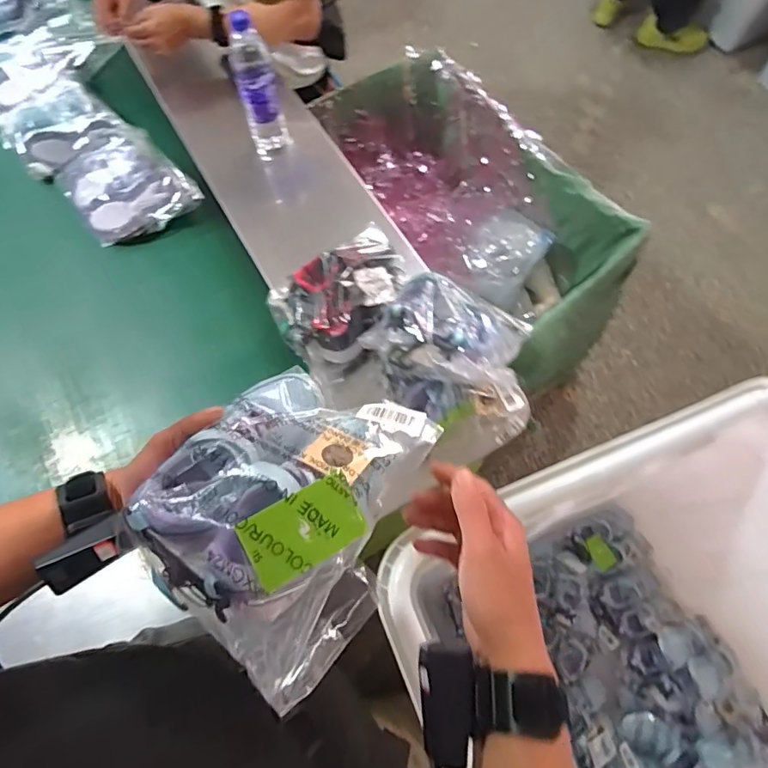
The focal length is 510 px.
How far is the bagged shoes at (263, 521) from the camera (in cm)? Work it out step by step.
Edges: (207, 633), (425, 415)
Physical span ≈ 22.3 cm
Apparent span = √((425 - 207)² + (633 - 415)²) = 308 px
Distance from the camera = focal length · physical span / apparent span = 510 · 22.3 / 308 = 36.9 cm
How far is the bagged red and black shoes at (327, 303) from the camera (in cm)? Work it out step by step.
Edges: (287, 343), (400, 260)
Physical span ≈ 21.7 cm
Apparent span = √((400 - 287)² + (343 - 260)²) = 140 px
Distance from the camera = focal length · physical span / apparent span = 510 · 21.7 / 140 = 79.0 cm
